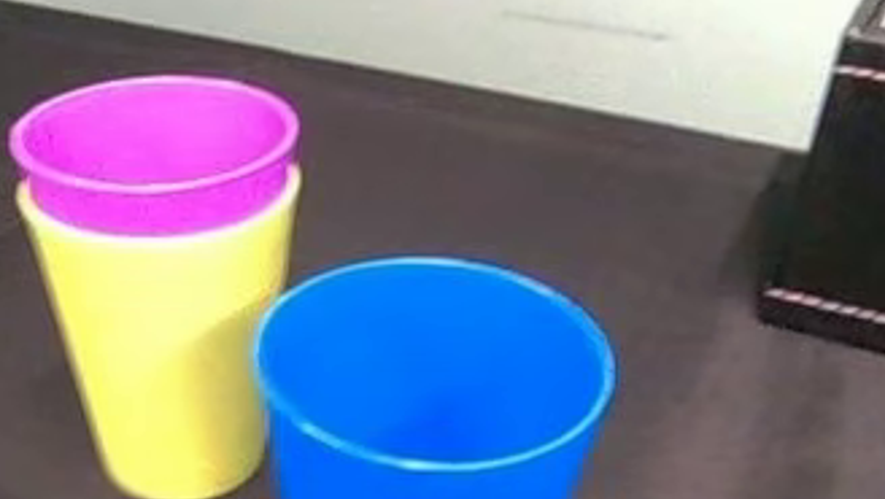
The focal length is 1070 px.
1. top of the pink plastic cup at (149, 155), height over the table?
About 95 millimeters
